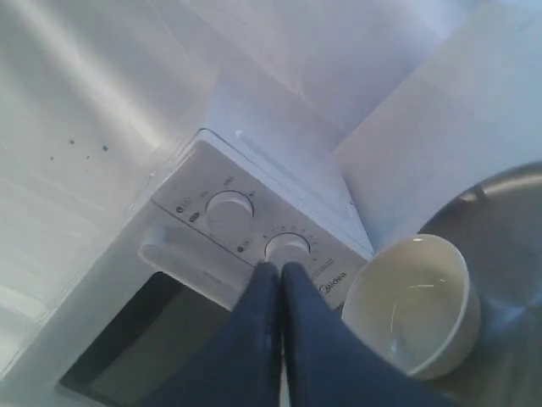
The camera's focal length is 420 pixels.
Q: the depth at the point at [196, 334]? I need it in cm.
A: About 50.8 centimetres.
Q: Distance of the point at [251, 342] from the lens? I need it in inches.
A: Approximately 3.0 inches.
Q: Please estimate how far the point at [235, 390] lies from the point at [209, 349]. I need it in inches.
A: I get 0.6 inches.
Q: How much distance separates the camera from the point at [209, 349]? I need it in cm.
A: Depth: 7.5 centimetres.
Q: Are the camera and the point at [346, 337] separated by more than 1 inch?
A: yes
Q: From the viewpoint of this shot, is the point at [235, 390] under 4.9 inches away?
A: yes
